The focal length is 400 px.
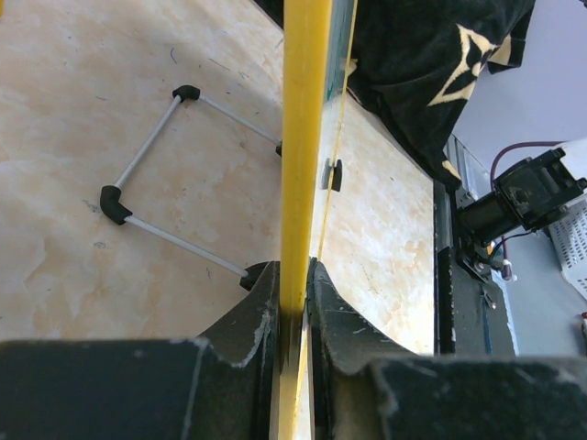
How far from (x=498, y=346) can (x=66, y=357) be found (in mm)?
516

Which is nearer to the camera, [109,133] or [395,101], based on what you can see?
[109,133]

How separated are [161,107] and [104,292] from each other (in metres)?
0.16

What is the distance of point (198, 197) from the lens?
0.29m

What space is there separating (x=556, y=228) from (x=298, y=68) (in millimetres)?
1047

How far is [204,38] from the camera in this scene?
1.325ft

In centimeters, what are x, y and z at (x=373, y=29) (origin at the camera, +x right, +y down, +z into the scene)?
(10.8, -25.7, 53.2)

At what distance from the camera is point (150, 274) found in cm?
23.4

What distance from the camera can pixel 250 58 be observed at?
0.45m

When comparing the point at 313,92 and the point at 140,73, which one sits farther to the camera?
the point at 140,73

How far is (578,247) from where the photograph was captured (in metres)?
0.84

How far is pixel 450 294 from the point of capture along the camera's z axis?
45.1cm

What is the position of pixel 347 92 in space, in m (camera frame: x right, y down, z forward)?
(0.079, -0.189, 0.583)

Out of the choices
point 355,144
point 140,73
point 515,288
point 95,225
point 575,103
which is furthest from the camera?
point 575,103

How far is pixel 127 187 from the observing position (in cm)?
25.6

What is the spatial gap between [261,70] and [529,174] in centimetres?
36.0

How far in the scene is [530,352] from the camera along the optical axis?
520mm
